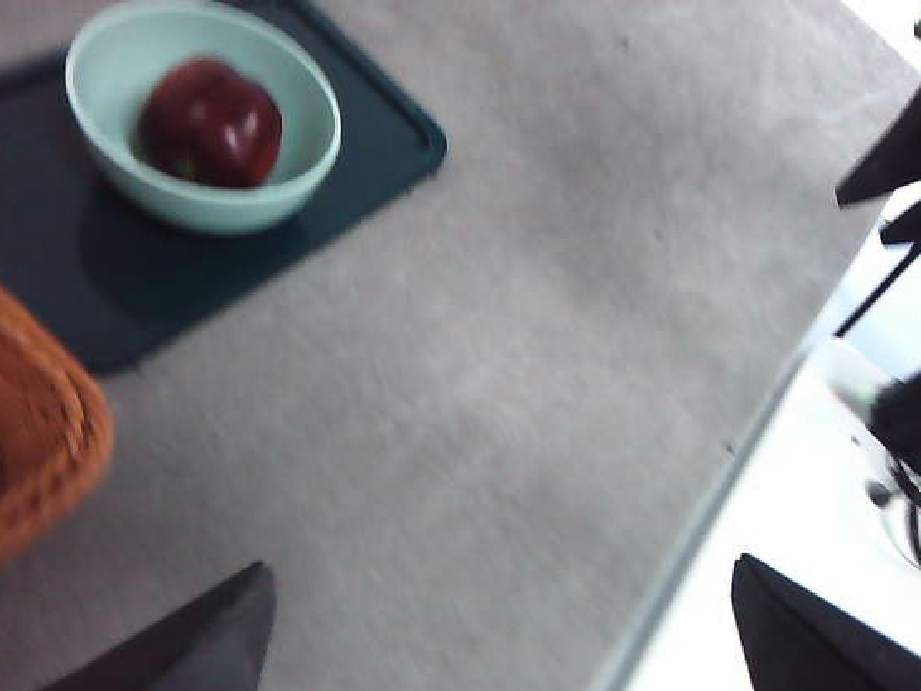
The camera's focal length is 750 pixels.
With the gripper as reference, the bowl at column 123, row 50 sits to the left.
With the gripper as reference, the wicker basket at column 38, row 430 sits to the left.
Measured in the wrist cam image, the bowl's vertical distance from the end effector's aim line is 4.0 inches up.
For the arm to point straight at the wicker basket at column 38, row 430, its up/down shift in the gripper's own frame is 1.4 inches down.
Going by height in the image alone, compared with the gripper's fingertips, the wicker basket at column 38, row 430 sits higher.
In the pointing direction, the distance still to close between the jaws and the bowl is 11.6 inches.
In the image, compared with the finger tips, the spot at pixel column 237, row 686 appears lower.
